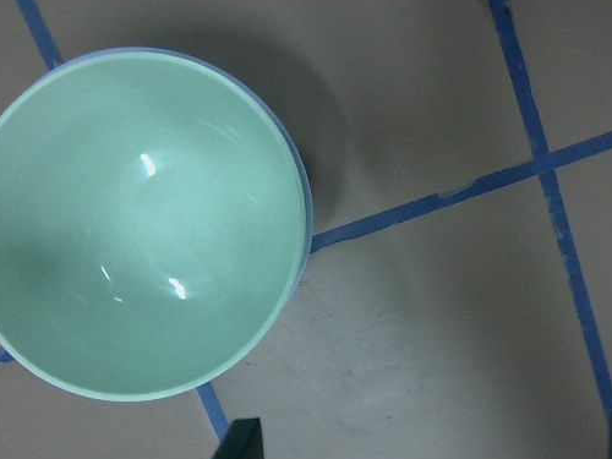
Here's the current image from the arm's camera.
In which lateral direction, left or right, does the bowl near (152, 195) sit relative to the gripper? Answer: left
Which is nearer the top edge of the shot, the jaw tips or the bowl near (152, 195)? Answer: the bowl near (152, 195)
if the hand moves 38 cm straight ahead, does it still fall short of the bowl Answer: nope
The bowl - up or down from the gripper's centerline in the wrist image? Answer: up
